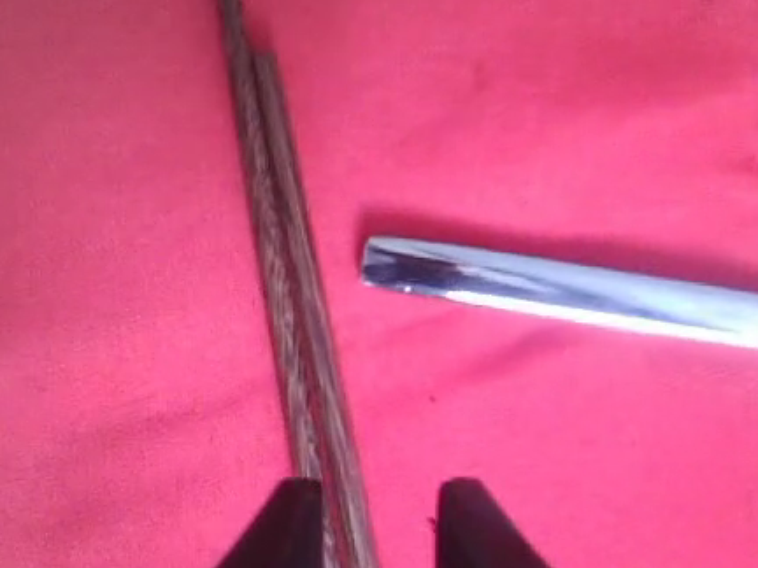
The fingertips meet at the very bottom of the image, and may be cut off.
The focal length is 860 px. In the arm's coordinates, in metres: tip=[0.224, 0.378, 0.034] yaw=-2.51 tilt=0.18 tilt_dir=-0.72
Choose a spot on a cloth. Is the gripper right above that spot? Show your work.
Cloth: at (697, 99)
Where the gripper would land: (388, 435)
Gap right in the image ≈ 0.054 m
Gap up in the image ≈ 0.064 m
Image right, in the arm's axes = (cos(yaw), sin(yaw)) = (cos(-2.51), sin(-2.51)) = (-0.807, -0.590)
Image up, in the arm's axes = (-sin(yaw), cos(yaw)) = (0.590, -0.807)
Move = gap right * image right + gap up * image up = 0.054 * (-0.807, -0.590) + 0.064 * (0.590, -0.807) = (-0.006, -0.084) m
New position = tip + move = (0.224, 0.378) + (-0.006, -0.084) = (0.218, 0.294) m
Distance to move = sqrt((-0.006)^2 + (-0.084)^2) = 0.084 m
Lined up (within 0.02 m)? 0.084 >= 0.02, so no
